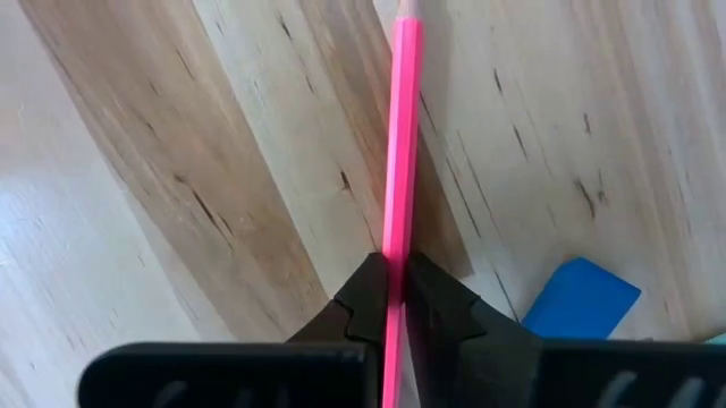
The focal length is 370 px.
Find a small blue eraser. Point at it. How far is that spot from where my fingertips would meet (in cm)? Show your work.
Where the fingertips would meet: at (399, 271), depth ≈ 11.0 cm
Small blue eraser: at (581, 300), depth ≈ 10.5 cm
Forward = object depth - fingertip depth = 10.5 - 11.0 = -0.5 cm
Right of the fingertips ≈ 5.2 cm
Down from the fingertips ≈ 0.8 cm
Straight-line distance = √(forward² + right² + down²) = √((-0.5)² + 5.2² + 0.8²) = 5.3 cm
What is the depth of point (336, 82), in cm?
10.0
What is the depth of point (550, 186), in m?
0.103
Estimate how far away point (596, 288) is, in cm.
10.4
